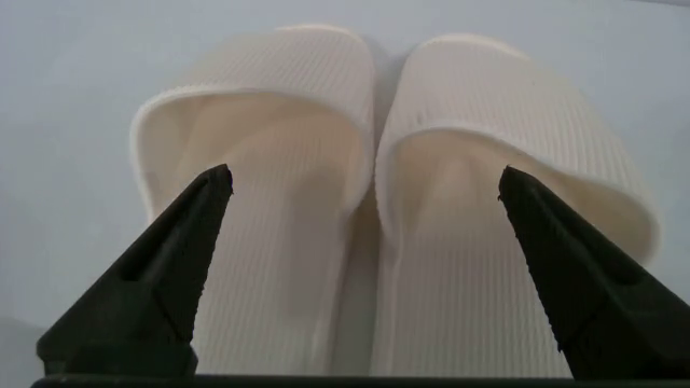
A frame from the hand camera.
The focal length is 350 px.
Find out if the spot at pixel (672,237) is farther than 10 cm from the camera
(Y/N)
Y
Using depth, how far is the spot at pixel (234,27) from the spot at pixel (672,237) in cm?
Estimated: 31.0 cm.
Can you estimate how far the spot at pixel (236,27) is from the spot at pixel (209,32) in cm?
About 2.2 cm apart.
